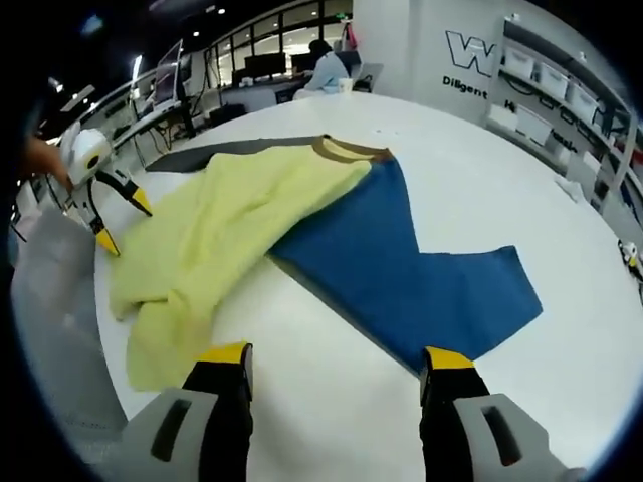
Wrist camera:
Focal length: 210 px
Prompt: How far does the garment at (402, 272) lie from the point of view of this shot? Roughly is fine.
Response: 7 inches

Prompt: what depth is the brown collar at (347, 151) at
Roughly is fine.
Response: 13 inches

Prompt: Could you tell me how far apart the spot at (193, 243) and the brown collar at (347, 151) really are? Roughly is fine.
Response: 10 inches

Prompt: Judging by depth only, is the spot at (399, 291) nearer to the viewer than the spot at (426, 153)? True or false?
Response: True

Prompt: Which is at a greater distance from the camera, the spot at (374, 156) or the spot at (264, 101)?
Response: The spot at (264, 101)

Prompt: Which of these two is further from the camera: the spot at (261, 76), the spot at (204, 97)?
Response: The spot at (204, 97)

